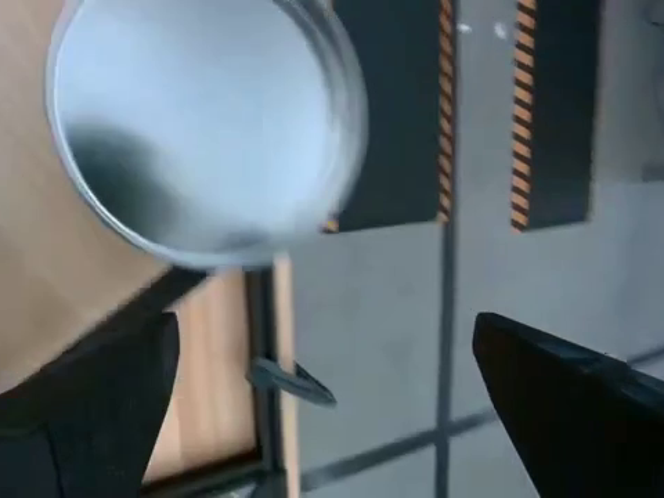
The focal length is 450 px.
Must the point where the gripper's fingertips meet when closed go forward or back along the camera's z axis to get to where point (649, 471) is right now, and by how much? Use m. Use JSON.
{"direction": "back", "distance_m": 0.043}

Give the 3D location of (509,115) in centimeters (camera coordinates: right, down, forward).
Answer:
(65.2, -49.4, 171.9)

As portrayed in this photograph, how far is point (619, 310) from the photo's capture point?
2.32m

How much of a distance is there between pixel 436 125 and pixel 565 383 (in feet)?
5.11

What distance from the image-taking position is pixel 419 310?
64.62 inches

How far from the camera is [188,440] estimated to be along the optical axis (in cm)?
34.1

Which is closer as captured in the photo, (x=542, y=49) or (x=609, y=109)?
(x=542, y=49)

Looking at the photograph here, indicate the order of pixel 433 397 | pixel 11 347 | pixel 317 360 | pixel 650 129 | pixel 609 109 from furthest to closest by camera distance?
pixel 650 129 → pixel 609 109 → pixel 433 397 → pixel 317 360 → pixel 11 347

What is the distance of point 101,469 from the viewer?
67 mm

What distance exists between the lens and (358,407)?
156.3 centimetres

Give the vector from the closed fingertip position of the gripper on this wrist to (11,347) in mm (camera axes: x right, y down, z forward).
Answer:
(-123, 19, 50)

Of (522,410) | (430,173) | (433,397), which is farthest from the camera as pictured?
(433,397)

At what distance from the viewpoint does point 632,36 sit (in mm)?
2004

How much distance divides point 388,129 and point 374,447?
1111 mm

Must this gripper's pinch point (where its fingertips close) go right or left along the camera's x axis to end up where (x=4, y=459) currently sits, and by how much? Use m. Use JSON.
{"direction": "left", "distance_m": 0.037}

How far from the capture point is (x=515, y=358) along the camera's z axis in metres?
0.09

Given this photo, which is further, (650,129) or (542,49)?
(650,129)

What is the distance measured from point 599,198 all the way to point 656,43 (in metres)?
0.72

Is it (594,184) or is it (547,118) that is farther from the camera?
(594,184)

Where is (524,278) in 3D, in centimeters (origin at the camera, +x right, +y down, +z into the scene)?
(78.8, 12.3, 191.7)

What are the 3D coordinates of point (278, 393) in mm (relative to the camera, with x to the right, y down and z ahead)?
(-44, 119, 366)

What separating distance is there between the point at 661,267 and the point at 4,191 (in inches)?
115.56

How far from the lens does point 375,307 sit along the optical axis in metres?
1.53

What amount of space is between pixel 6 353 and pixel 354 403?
1.49m

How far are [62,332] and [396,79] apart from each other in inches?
55.93

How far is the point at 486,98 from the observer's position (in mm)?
1648

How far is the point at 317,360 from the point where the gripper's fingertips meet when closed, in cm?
137.7
